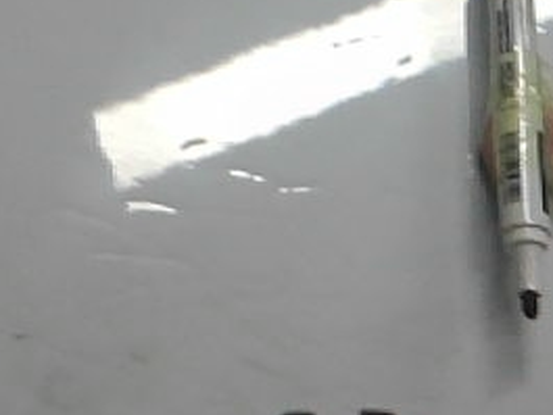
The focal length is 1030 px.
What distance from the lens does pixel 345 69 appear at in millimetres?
336

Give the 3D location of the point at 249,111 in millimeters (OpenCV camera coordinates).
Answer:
(-9, -31, 329)

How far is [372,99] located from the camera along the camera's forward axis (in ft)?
1.092

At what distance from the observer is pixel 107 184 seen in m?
0.317

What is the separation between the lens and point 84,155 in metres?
0.320

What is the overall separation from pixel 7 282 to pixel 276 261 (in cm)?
7.8

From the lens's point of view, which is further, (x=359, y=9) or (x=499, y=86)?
(x=359, y=9)

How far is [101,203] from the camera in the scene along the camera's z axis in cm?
31.5

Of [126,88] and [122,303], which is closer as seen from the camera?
[122,303]

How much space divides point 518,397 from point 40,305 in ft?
0.464

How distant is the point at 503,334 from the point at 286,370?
6.6 centimetres

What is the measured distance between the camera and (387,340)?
11.95 inches

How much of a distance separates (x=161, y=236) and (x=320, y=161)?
0.055 meters

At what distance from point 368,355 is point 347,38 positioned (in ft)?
0.351

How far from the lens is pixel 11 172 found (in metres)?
0.317

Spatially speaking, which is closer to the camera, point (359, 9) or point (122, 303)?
point (122, 303)

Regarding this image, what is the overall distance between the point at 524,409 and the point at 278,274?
8.3cm

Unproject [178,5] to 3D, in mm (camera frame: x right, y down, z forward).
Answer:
(-32, -67, 341)

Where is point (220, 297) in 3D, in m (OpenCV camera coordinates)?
(-0.017, 0.027, 0.306)

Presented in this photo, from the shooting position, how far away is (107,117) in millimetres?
325

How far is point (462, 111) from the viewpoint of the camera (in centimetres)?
33.3
